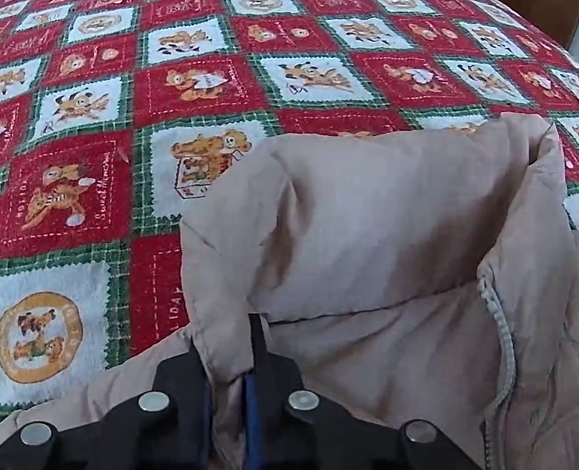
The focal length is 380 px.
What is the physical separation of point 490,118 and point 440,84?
56 millimetres

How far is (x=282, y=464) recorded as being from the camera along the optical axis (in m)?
0.067

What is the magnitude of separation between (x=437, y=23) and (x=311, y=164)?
0.399 metres

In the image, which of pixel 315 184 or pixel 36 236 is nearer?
pixel 315 184

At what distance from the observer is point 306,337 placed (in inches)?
6.05

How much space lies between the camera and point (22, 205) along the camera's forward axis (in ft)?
0.639

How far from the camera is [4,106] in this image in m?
0.261

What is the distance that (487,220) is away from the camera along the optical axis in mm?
163

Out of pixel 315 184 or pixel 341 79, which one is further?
pixel 341 79

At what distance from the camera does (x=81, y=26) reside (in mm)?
353

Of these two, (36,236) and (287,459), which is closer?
(287,459)

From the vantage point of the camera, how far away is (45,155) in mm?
219

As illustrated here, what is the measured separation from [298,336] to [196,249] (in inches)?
2.27

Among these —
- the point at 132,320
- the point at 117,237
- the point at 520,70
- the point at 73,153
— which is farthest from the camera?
the point at 520,70

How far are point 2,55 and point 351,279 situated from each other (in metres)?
0.453

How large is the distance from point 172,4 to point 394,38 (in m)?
0.261

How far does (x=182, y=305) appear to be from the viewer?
0.560 ft

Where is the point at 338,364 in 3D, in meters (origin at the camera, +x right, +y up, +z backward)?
(0.021, -0.052, -0.150)

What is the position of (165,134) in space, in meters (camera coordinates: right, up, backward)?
(-0.080, 0.066, -0.235)

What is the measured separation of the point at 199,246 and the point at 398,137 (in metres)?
0.094

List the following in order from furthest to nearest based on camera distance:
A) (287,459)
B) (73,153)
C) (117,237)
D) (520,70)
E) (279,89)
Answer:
(520,70) > (279,89) > (73,153) > (117,237) > (287,459)

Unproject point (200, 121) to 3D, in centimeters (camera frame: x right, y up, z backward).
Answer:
(-5.8, 7.7, -24.6)

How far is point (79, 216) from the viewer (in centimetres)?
19.4
